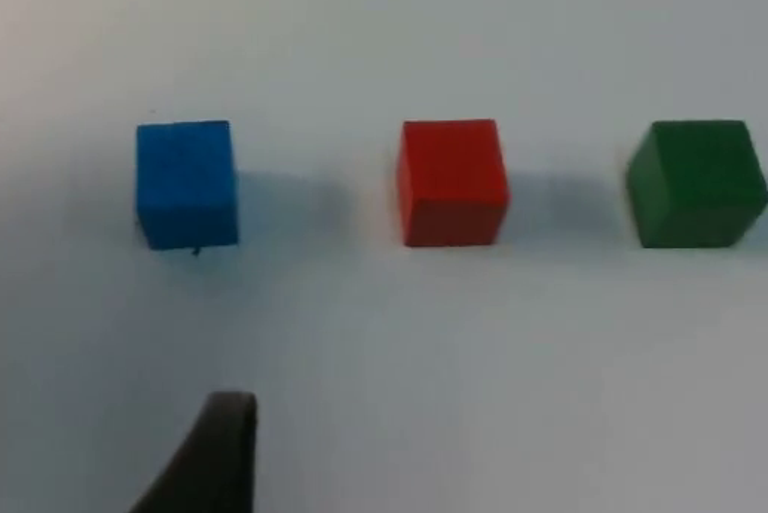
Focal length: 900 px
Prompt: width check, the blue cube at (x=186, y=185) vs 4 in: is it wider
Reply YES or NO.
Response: NO.

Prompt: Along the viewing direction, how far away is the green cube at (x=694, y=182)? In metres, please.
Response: 0.446 m.

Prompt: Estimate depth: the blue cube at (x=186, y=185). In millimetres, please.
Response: 452 mm.

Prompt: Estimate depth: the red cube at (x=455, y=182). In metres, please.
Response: 0.450 m.

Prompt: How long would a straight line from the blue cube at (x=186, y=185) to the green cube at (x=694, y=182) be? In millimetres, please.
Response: 249 mm.

